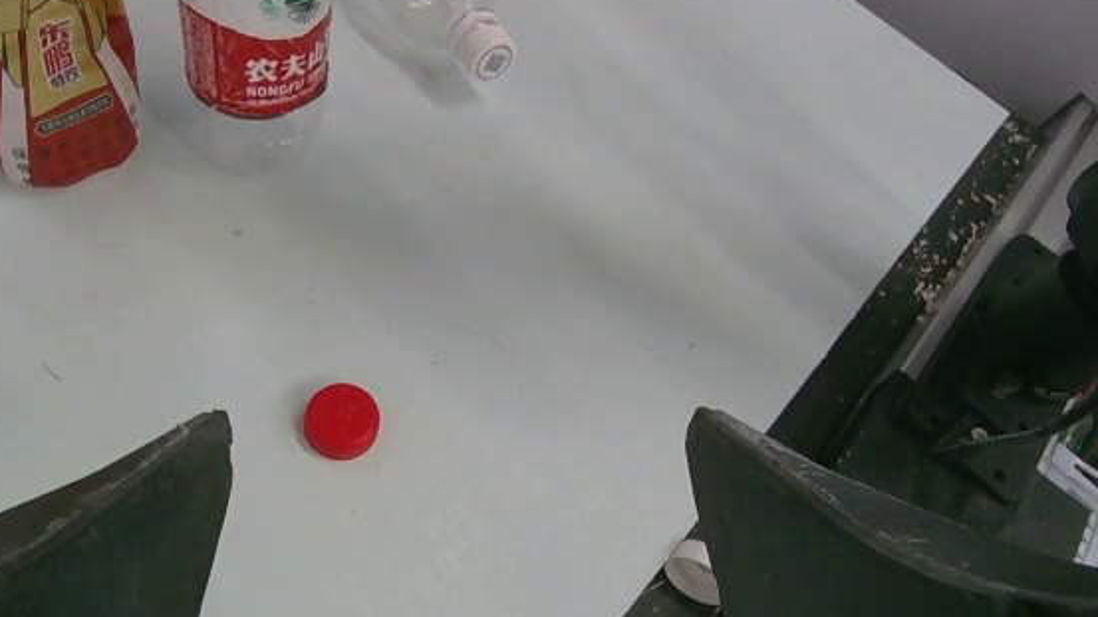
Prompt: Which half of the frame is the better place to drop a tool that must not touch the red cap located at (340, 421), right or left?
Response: Right.

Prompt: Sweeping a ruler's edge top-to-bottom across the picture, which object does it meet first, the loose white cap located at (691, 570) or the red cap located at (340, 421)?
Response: The red cap.

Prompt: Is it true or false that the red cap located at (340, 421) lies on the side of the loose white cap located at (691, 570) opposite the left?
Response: False.

